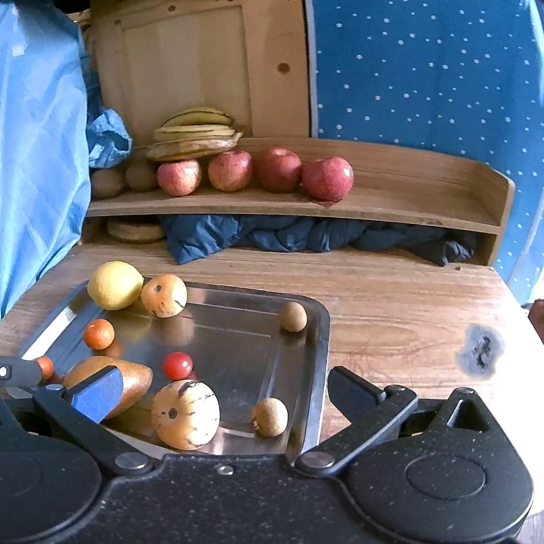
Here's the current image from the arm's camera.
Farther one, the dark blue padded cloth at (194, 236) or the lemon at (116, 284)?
the dark blue padded cloth
